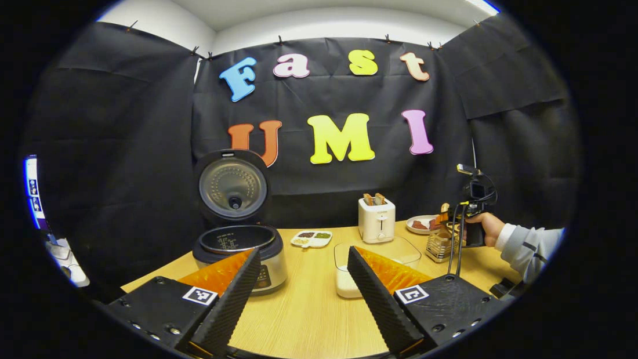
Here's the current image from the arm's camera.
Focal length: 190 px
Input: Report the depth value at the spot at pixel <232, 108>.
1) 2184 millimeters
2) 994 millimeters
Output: 2) 994 millimeters
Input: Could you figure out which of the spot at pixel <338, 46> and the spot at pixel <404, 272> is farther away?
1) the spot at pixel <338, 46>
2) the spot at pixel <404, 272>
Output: 1) the spot at pixel <338, 46>
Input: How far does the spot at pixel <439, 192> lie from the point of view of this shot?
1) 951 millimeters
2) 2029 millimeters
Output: 1) 951 millimeters
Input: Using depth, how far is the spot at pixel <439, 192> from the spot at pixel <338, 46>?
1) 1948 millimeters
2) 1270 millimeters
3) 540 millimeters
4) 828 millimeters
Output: 2) 1270 millimeters
